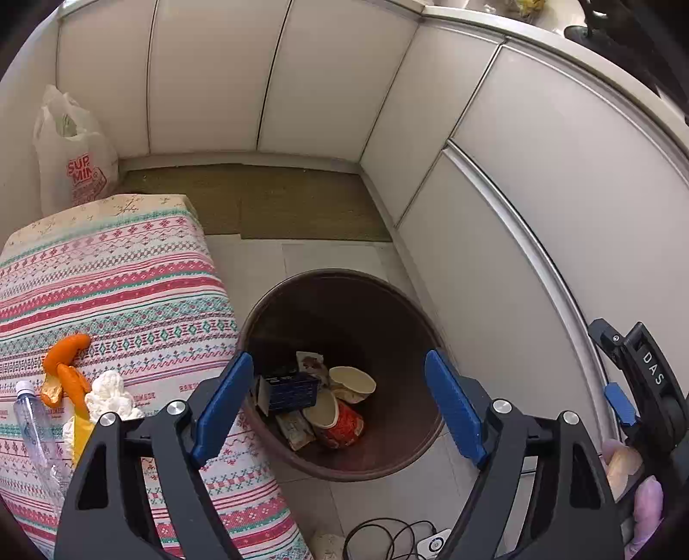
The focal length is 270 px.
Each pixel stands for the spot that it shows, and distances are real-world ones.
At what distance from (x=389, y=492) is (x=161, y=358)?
1.698 feet

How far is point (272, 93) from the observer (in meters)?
0.674

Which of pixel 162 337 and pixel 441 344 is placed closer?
pixel 162 337

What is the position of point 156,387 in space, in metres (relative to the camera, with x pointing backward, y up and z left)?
(-0.221, -0.110, 0.197)

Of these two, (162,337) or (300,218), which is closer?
(162,337)

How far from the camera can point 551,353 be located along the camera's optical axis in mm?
338

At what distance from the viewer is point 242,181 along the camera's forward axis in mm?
859

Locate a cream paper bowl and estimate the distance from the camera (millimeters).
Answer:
(352, 381), 483 millimeters

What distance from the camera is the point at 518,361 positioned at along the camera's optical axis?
1.325ft

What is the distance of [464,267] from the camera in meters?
0.546

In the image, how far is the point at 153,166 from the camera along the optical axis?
0.743 meters

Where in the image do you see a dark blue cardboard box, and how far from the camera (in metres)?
[290, 392], 0.432 metres

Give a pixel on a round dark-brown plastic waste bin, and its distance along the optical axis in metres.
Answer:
[388,468], 0.223 metres

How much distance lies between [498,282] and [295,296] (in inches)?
15.32

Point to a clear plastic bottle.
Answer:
[37,427]

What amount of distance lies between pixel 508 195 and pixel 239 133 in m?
0.836

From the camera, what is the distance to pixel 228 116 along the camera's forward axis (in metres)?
0.695

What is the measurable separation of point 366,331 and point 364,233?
51.2 centimetres

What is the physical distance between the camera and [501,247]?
44.8 cm

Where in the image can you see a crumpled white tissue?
(110, 394)

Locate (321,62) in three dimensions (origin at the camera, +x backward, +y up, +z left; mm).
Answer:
(-615, 697, 58)

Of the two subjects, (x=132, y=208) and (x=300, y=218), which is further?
(x=300, y=218)
